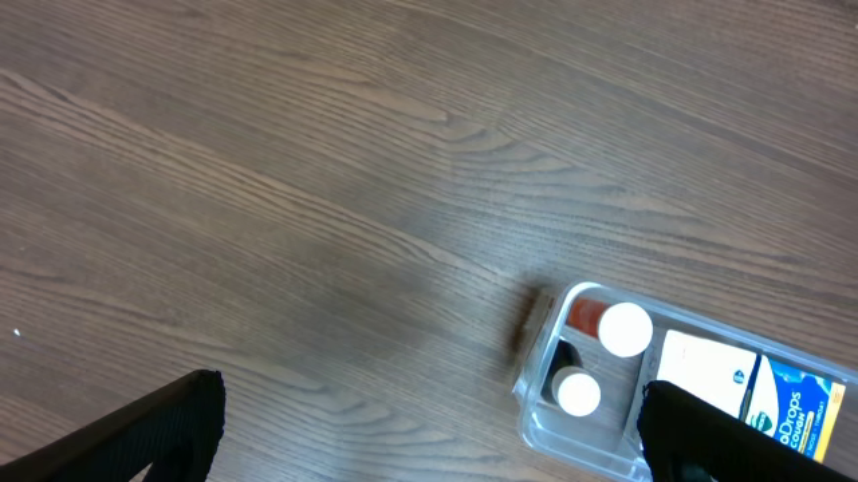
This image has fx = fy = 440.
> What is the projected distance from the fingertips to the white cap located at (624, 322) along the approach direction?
156 millimeters.
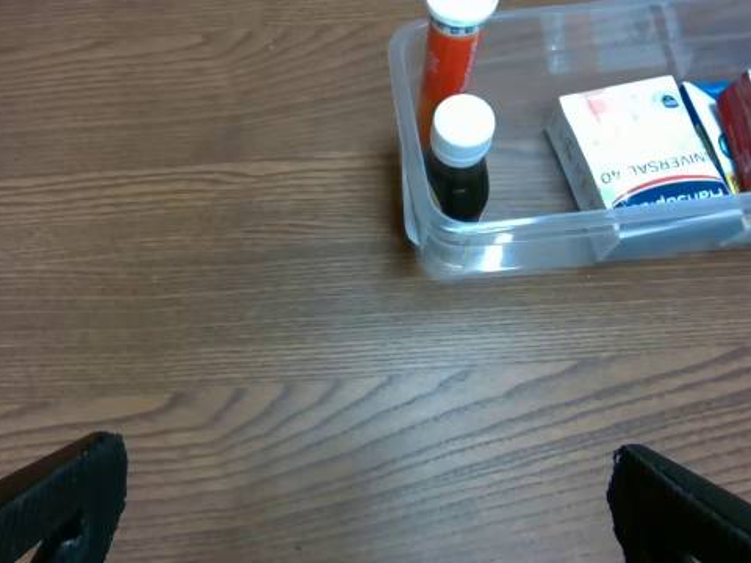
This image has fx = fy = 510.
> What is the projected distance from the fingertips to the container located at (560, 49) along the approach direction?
268 millimeters.
